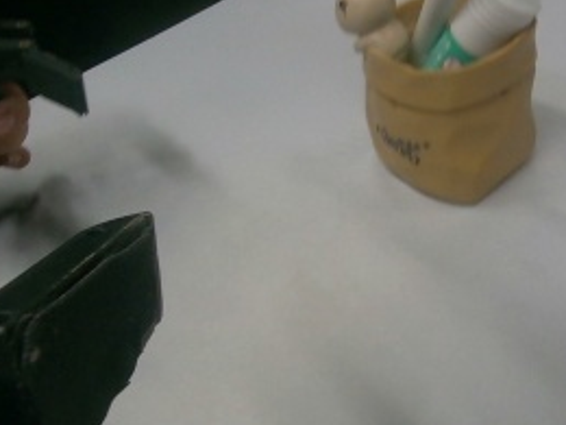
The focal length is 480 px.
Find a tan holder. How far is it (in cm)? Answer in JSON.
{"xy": [449, 116], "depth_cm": 19.6}
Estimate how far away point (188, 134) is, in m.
0.354
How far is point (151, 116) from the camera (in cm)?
39.0
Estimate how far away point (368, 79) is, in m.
0.221
